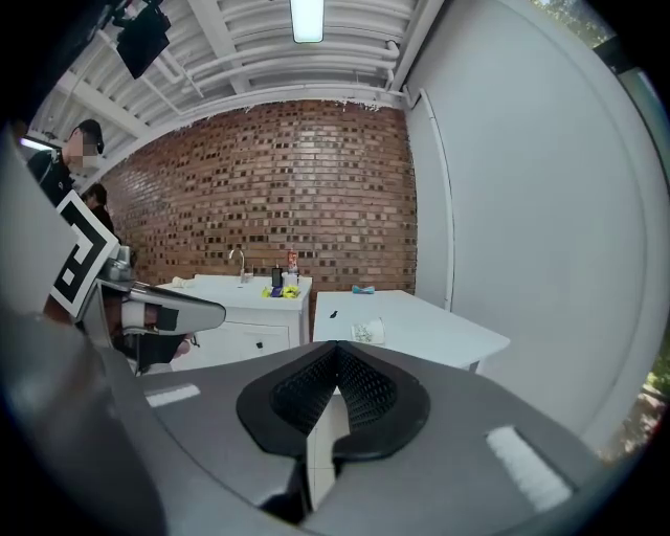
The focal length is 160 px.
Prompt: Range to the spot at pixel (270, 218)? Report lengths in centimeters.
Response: 113.3 cm

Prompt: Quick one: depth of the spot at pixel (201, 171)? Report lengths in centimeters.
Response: 106.5 cm

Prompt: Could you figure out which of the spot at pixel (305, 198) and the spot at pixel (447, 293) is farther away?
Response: The spot at pixel (305, 198)

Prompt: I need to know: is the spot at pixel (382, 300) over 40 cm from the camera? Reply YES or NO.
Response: YES

